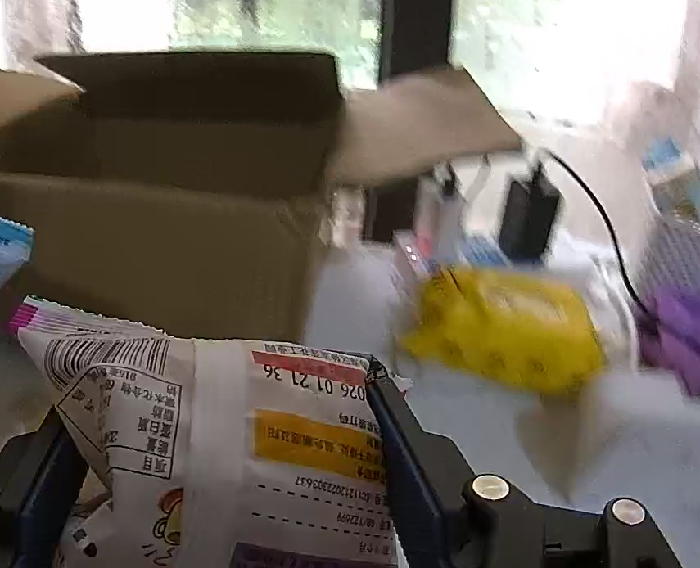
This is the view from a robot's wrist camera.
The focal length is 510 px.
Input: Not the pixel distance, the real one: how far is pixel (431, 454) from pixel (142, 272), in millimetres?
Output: 217 mm
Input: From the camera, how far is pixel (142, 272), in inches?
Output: 10.3 in
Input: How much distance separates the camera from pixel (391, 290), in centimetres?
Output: 42.9 cm
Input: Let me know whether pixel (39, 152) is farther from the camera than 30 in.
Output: nope
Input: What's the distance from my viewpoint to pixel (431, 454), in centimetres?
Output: 9.3 cm
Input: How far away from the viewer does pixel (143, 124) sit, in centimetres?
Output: 46.1 cm
